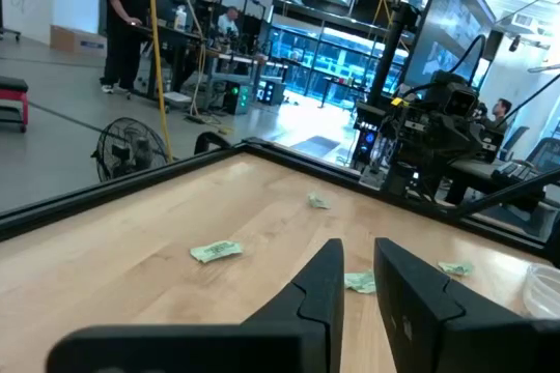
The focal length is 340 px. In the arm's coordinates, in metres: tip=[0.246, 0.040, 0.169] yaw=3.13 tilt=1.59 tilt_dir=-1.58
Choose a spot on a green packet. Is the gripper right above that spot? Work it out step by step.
Green packet: pixel (222, 249)
Going straight down, the gripper lands: below the picture
Error right in the picture ≈ -0.088 m
Error up in the picture ≈ 0.264 m
Picture right, in the arm's axes = (cos(yaw), sin(yaw)) = (cos(3.13), sin(3.13)) = (-1.000, 0.012)
Picture up, in the arm's axes = (-sin(yaw), cos(yaw)) = (-0.012, -1.000)
Move = error right × picture right + error up × picture up = -0.088 × (-1.000, 0.012) + 0.264 × (-0.012, -1.000) = (0.085, -0.265) m
Target = tip + move = (0.246, 0.040) + (0.085, -0.265) = (0.331, -0.225) m
Distance to move = √(0.085² + (-0.265)²) = 0.278 m
Lined up (within 0.02 m)? 0.278 ≥ 0.02, so no
